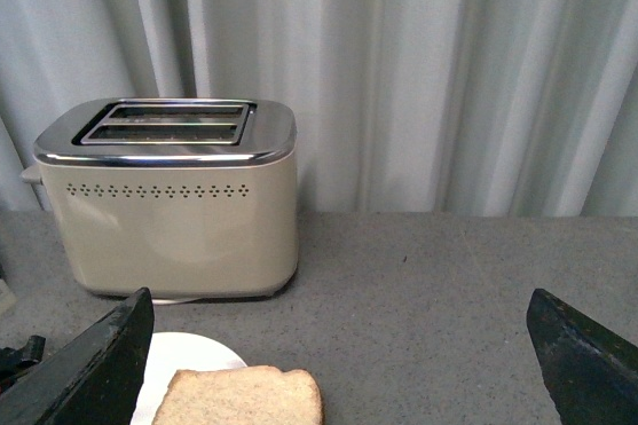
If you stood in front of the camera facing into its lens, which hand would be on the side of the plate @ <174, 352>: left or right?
Right
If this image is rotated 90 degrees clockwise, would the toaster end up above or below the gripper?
Above
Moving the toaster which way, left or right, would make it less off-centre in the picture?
Right
